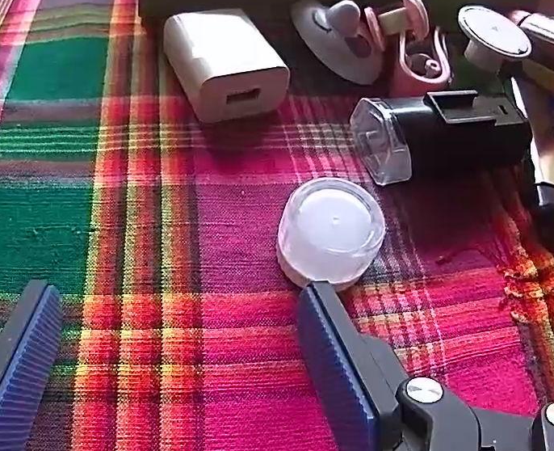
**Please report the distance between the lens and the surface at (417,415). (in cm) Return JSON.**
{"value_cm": 7.8}

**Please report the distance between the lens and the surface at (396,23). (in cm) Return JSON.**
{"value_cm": 18.0}

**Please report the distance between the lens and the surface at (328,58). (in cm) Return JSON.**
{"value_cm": 17.7}

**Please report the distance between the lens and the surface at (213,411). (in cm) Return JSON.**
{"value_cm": 11.3}

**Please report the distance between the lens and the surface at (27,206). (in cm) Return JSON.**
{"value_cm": 13.6}

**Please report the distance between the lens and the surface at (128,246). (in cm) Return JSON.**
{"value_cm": 13.5}

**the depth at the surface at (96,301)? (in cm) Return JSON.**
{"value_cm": 12.4}

